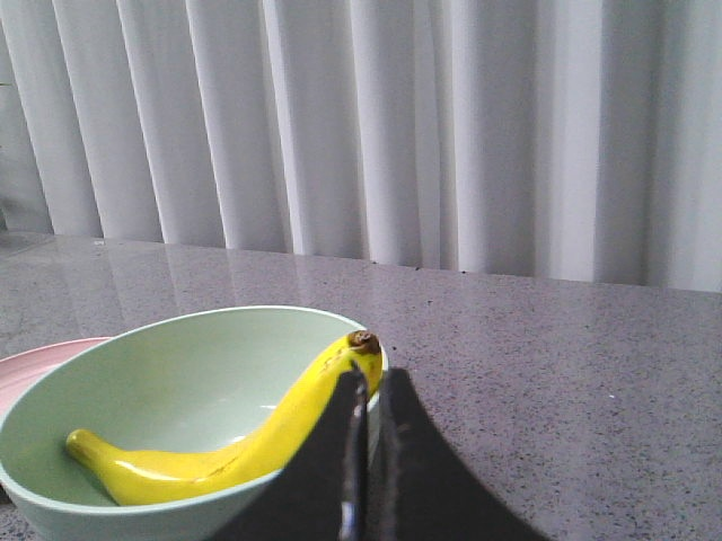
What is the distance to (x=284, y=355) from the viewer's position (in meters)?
0.374

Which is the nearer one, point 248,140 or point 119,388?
point 119,388

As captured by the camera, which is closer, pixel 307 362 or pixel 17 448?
pixel 17 448

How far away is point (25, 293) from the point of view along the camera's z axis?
2.582ft

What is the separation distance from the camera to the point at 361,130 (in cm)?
74.0

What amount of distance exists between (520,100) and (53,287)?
684mm

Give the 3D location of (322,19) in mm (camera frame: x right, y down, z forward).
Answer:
(-56, -310, 720)

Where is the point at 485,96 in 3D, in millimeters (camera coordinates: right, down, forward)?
(141, -190, 649)

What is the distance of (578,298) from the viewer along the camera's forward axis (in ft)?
1.976

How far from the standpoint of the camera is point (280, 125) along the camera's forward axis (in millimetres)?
794

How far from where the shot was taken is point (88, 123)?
38.84 inches

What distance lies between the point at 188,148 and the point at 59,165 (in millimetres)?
351

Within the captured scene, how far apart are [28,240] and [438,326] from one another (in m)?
0.940

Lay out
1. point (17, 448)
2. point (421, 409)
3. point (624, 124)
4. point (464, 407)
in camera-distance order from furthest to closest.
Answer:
1. point (624, 124)
2. point (464, 407)
3. point (17, 448)
4. point (421, 409)

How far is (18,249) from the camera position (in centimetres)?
105.8

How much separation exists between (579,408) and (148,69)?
2.616ft

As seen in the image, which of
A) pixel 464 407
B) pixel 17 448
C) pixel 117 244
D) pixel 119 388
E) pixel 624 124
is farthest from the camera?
pixel 117 244

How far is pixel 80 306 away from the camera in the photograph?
715 millimetres

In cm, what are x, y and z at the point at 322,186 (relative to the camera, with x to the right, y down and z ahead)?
(-6.3, -10.6, 80.5)

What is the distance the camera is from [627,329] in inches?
20.53

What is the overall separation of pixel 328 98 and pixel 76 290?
44.2 cm

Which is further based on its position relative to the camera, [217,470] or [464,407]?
[464,407]

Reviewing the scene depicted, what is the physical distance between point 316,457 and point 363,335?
0.630 ft
